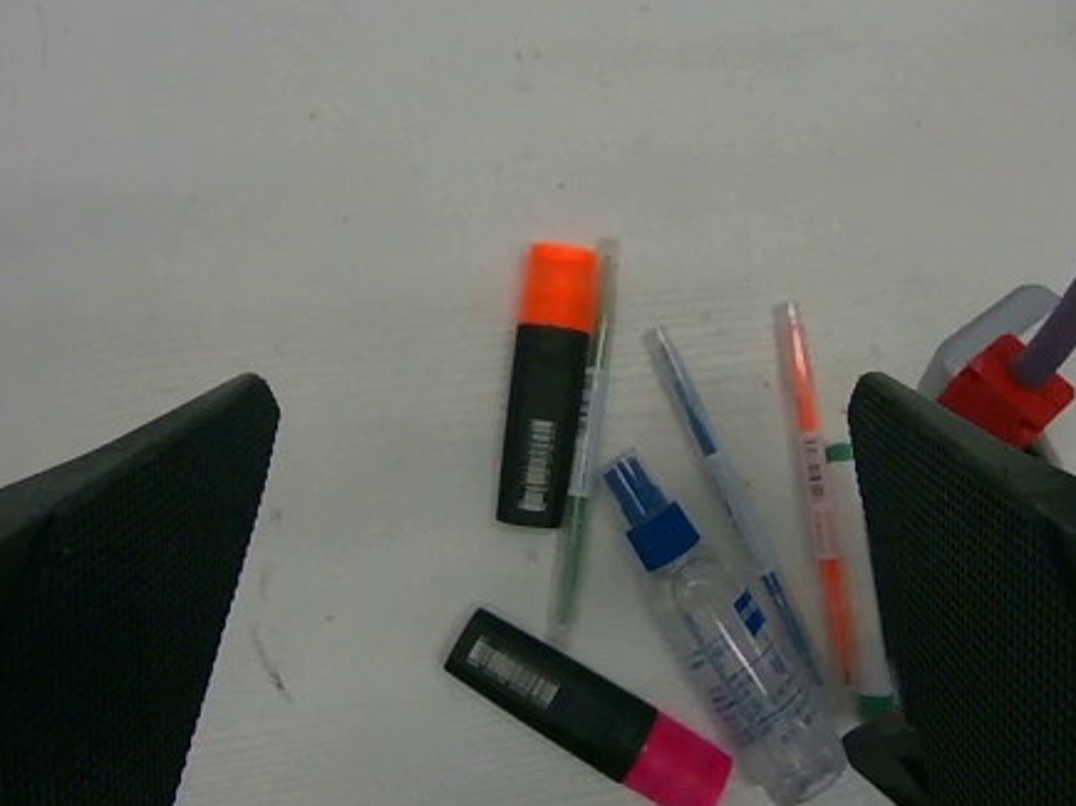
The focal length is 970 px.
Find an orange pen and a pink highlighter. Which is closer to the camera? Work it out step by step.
Orange pen: at (789, 323), depth: about 38.6 cm
Pink highlighter: at (633, 745), depth: about 32.2 cm
Comparison: 32.2 < 38.6
Closer: pink highlighter
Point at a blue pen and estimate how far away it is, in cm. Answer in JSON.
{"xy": [668, 360], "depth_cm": 37.3}
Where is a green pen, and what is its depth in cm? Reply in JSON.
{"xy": [578, 497], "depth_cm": 35.1}
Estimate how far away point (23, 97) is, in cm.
36.0
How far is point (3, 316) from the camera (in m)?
0.34
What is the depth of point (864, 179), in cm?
40.9
